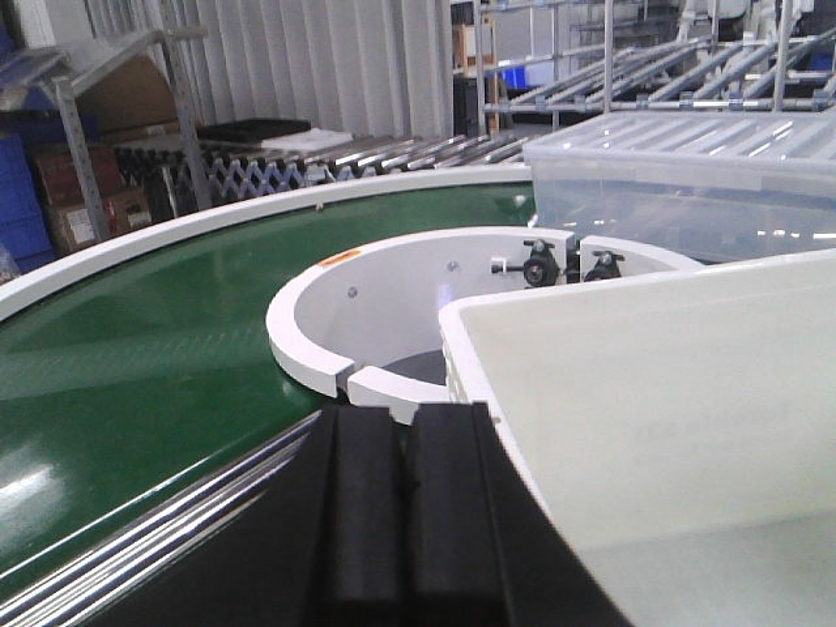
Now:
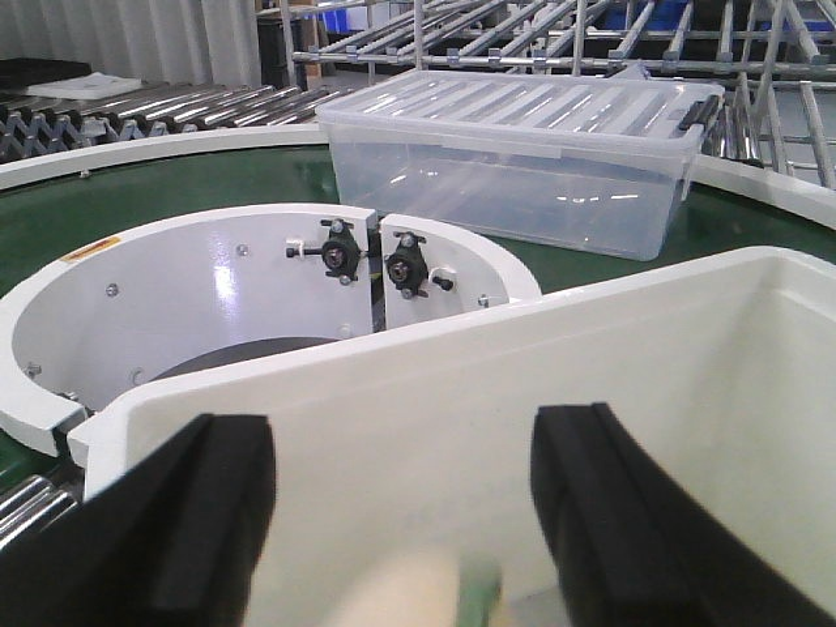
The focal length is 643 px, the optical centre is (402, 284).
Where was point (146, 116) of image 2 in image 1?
[359, 163]
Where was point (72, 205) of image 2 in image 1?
[313, 230]
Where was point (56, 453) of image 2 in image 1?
[336, 394]
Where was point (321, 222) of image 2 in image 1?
[524, 243]
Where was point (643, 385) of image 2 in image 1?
out of view
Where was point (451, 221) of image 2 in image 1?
[650, 242]
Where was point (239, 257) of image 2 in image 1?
[450, 272]
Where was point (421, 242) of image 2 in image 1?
[619, 260]
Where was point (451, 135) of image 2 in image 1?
[651, 164]
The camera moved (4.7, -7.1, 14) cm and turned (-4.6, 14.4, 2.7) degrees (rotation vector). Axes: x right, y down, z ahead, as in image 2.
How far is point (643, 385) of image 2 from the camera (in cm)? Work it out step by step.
Same point in image 1: out of view, so can't triangulate
Depth ≈ 39.2 cm
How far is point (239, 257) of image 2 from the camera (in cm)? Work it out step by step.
Same point in image 1: (450, 272)
Lens distortion: small
With the camera's turn undone = (450, 272) rotated by (4.6, -14.4, -2.7) degrees = (285, 221)
Disparity in x = 285 − 239 = 46 px
Pixels from centre = 285 − 402 = -117 px
Depth = (focal length × move right − pixels from centre × move ahead) / disparity = (643 × 4.7 − (-117) × 14) / 46 = (3022.1 − (-1638)) / 46 = 4660.1 / 46 = 101.3 cm
